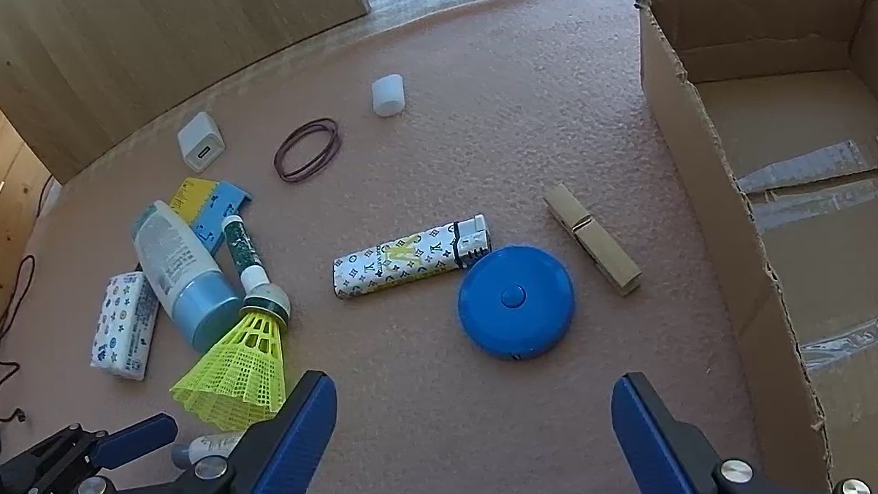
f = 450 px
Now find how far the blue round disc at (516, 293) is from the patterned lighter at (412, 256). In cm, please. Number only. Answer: 5.6
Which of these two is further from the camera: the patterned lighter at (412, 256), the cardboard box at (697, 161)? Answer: patterned lighter
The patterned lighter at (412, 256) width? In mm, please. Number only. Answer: 22
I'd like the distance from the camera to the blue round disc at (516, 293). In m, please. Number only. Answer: 0.189
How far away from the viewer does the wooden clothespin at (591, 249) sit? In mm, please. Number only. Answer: 190
